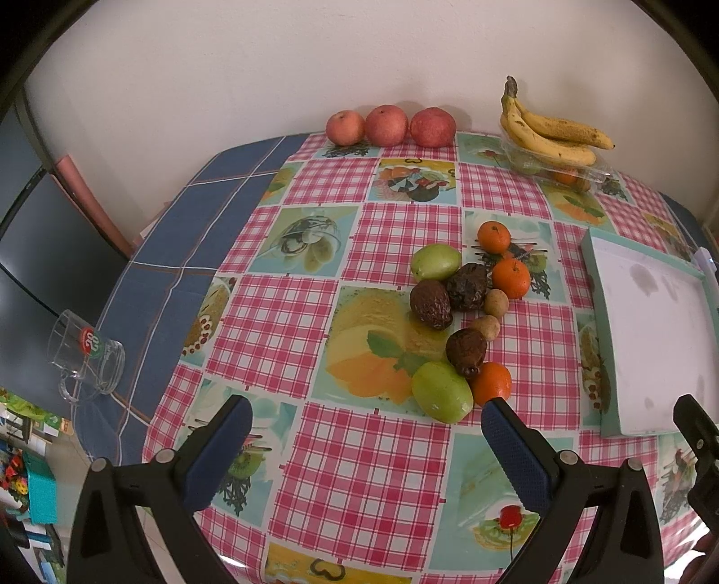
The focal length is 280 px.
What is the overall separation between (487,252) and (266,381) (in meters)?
0.26

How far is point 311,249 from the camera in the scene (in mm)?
311

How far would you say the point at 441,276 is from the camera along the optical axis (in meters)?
0.24

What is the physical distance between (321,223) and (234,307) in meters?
0.15

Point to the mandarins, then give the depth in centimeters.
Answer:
[510,279], 22.3 centimeters

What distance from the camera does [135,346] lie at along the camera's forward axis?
0.29 metres

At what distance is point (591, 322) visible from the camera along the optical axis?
0.701 ft

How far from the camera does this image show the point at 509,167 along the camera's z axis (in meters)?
0.35

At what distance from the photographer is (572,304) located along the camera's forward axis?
227mm

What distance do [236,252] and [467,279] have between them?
0.936 feet

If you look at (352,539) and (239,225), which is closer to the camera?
(352,539)

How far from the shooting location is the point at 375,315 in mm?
257

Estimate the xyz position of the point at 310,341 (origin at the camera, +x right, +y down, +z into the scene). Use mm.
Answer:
(-50, 24, 254)

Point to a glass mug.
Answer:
(86,360)

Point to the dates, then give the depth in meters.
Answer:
[467,287], 0.223 meters

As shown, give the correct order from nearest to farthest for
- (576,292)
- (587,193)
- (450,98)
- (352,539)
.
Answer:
(352,539), (576,292), (587,193), (450,98)

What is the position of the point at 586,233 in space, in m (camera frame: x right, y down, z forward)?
(0.258, -0.096, 0.234)

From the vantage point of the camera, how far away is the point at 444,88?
356 millimetres

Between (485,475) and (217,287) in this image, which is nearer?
(485,475)

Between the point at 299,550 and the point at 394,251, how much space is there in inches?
11.87

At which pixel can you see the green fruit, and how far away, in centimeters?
(441, 390), 18.4 centimeters
